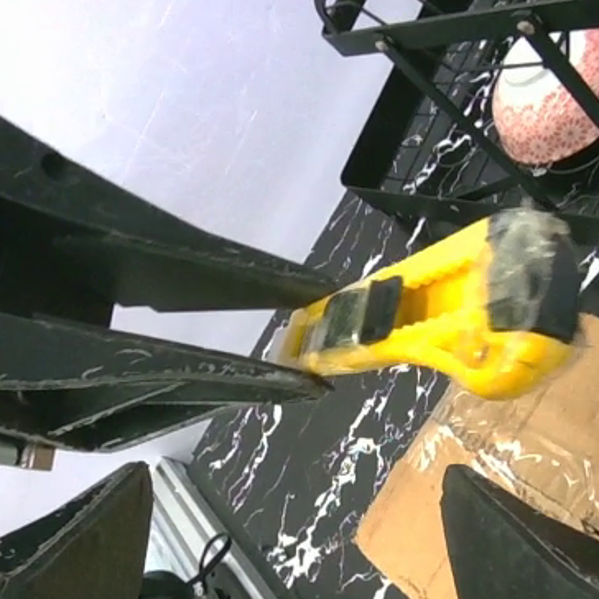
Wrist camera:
Q: Turning the image 90 degrees counterclockwise, in which half would the yellow utility knife at <478, 310> land, bottom or top?
A: top
Q: Once the photo is flipped top to bottom, which side of the frame holds the red patterned bowl at <543, 125>, right or left?
A: right
